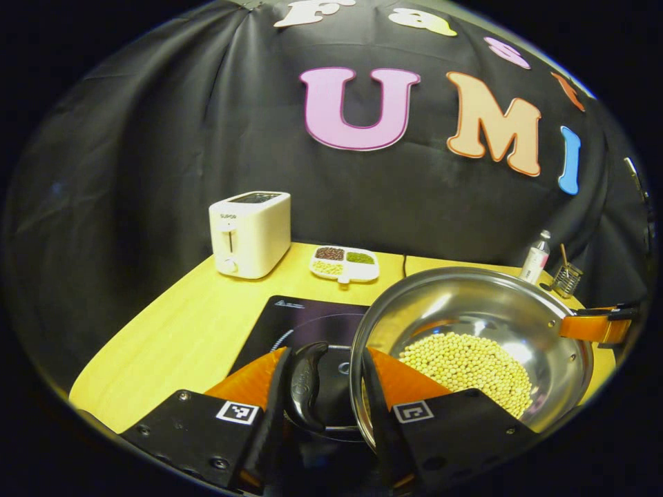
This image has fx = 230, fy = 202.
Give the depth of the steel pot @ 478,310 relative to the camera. around 21.6 centimetres
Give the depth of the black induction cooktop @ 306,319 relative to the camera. around 27.0 centimetres
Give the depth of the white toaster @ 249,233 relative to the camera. around 38.1 centimetres
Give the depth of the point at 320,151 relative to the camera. around 54.2 centimetres
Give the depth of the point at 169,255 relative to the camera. around 53.0 centimetres
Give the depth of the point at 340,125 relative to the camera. around 50.0 centimetres
